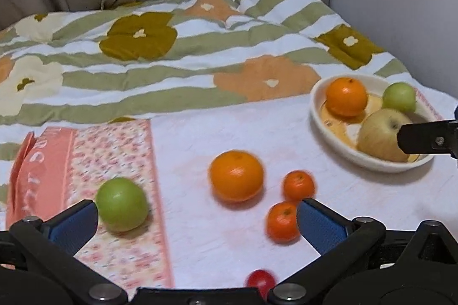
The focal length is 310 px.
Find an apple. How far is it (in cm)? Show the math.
Location: (122, 203)
Edges: (113, 178), (130, 229)
Span in pixels = √((130 − 113)² + (229 − 178)²) = 54 px
Actual span ≈ 5.3 cm
Distance from the camera = focal length × actual span / span in pixels = 310 × 5.3 / 54 = 30.4 cm
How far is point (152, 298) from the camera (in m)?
0.061
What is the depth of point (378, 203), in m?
0.310
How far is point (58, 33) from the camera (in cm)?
110.5
